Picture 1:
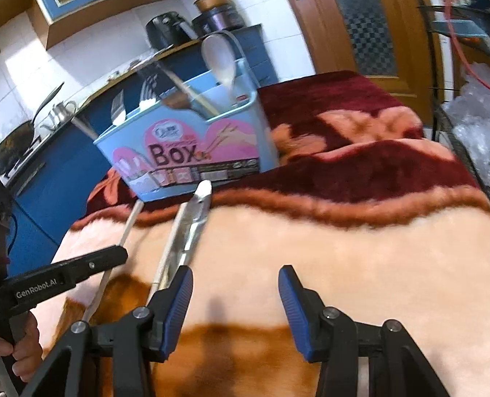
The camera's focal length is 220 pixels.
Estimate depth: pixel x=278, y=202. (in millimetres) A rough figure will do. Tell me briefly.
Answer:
In camera coordinates, pixel x=278, y=202 has a depth of 177 mm.
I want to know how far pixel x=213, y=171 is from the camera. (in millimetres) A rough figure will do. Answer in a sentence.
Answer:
From where the picture was taken, pixel x=213, y=171 is about 223 mm away.
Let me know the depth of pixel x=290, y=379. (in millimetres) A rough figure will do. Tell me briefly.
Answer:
The camera depth at pixel x=290, y=379 is 82 mm.
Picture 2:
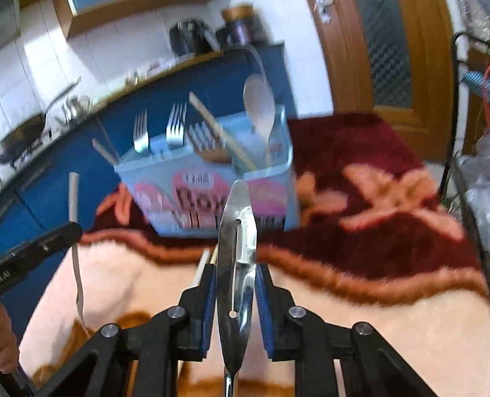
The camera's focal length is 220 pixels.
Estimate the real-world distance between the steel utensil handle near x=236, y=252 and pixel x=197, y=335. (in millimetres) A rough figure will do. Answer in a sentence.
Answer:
Going straight from the steel utensil handle near x=236, y=252 to pixel x=197, y=335 covers 57 mm.
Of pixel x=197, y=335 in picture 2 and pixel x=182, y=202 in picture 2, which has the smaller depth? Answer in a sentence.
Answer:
Looking at pixel x=197, y=335 in picture 2 and pixel x=182, y=202 in picture 2, the camera sits closer to pixel x=197, y=335 in picture 2.
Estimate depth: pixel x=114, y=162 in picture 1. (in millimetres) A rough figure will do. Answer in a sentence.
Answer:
By my estimate, pixel x=114, y=162 in picture 1 is 232 mm from the camera.
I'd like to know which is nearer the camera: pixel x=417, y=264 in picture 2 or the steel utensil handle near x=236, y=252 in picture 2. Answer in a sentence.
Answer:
Looking at pixel x=417, y=264 in picture 2 and the steel utensil handle near x=236, y=252 in picture 2, what sits nearer the lens is the steel utensil handle near x=236, y=252 in picture 2.
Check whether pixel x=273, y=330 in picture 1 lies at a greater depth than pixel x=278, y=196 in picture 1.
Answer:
Nope.
